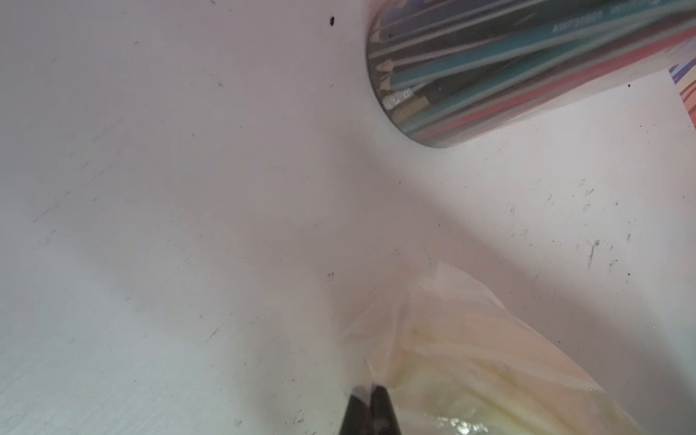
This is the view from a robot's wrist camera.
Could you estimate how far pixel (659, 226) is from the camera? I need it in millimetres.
Approximately 292 mm.
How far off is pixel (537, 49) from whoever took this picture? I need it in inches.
Approximately 4.5 in.
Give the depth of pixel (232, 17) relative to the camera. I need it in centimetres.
Approximately 15.7 cm.
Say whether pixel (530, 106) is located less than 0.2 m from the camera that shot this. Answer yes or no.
Yes.
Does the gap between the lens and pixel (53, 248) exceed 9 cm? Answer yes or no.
Yes.
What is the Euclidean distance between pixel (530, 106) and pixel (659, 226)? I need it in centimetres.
Approximately 25.4 cm.
